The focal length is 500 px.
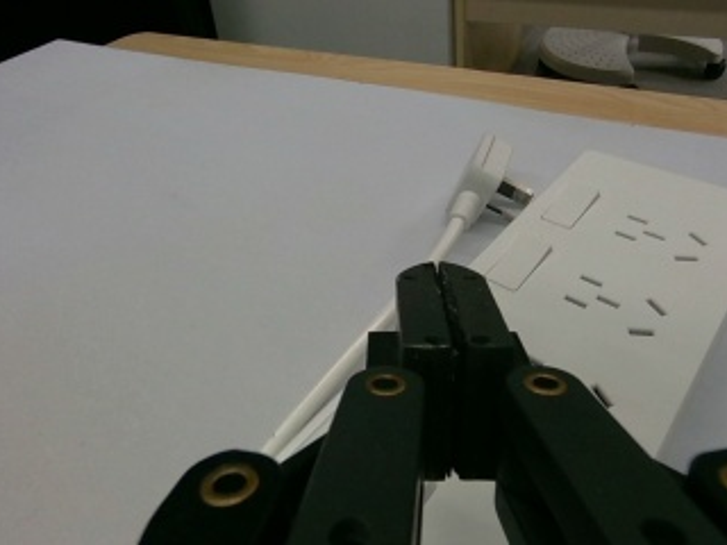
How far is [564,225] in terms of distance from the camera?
198 millimetres

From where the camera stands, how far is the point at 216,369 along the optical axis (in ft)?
0.662

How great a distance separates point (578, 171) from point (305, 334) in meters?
0.145

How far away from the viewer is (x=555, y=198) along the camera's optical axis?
0.212 m

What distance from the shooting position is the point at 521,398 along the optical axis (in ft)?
0.213

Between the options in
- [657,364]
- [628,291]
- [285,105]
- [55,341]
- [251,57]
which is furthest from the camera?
[251,57]

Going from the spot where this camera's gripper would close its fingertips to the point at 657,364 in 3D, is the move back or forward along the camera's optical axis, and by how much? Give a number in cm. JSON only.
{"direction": "forward", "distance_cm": 3.6}

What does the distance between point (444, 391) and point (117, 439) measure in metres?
0.156

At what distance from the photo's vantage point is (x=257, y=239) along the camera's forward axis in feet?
0.852

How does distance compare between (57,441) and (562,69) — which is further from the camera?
(562,69)

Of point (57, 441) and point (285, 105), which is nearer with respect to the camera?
point (57, 441)

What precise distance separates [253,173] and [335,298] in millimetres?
126

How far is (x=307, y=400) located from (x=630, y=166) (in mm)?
178

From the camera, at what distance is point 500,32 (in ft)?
5.041

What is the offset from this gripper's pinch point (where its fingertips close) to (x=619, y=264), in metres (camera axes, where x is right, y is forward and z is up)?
(0.080, 0.067, 0.009)

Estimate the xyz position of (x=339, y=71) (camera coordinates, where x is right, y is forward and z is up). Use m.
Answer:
(-0.021, 0.453, 0.184)

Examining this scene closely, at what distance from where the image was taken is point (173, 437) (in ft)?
0.596

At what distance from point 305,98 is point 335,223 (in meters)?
0.163

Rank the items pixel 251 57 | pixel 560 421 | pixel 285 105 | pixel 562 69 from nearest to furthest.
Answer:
1. pixel 560 421
2. pixel 285 105
3. pixel 251 57
4. pixel 562 69

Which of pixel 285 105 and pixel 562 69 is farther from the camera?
pixel 562 69

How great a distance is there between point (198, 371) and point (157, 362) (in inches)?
0.78

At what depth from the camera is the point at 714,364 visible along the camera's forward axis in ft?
0.561

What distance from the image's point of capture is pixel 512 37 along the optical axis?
1.641m

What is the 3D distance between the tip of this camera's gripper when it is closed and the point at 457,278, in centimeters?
1.8

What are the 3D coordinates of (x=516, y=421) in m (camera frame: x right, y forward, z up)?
(0.021, 0.065, -0.020)

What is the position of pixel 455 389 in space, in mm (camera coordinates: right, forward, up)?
(14, 76, -18)

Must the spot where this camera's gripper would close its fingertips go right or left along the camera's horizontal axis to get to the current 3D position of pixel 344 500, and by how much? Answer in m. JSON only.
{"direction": "left", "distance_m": 0.018}
